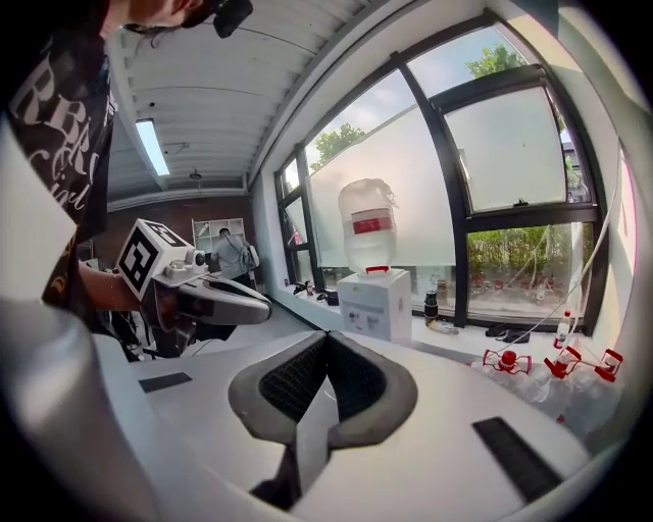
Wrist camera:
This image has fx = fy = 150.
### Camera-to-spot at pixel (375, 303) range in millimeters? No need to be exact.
663

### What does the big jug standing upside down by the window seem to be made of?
It seems to be made of clear plastic.

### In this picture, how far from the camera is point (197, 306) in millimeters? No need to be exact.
131

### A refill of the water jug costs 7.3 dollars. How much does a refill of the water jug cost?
A refill of the water jug costs 7.3 dollars.

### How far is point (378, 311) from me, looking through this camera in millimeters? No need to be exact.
666

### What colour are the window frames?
The window frames are black.

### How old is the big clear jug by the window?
Can't tell from the photo.

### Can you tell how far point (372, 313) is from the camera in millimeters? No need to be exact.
692

